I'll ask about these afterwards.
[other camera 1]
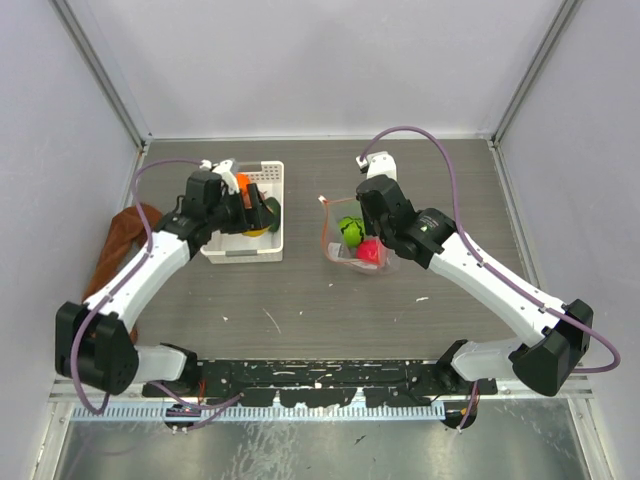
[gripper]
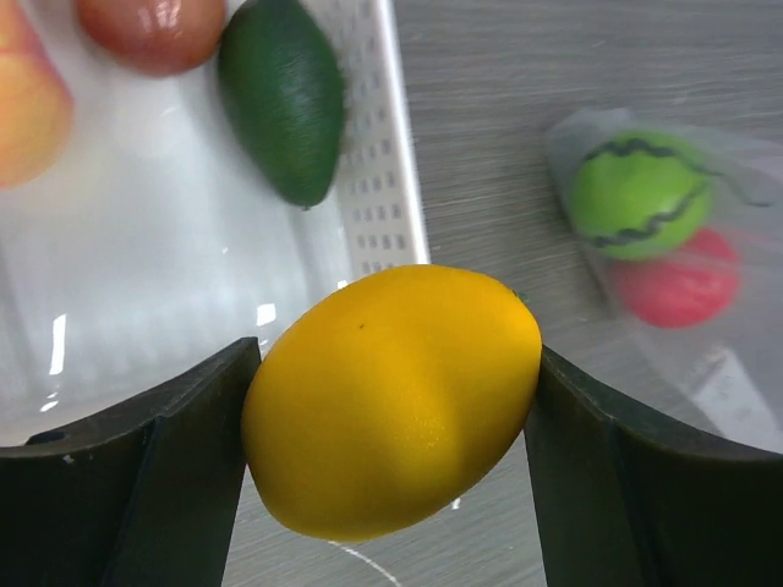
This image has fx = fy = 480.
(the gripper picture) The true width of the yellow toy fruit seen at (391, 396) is 5.6cm.
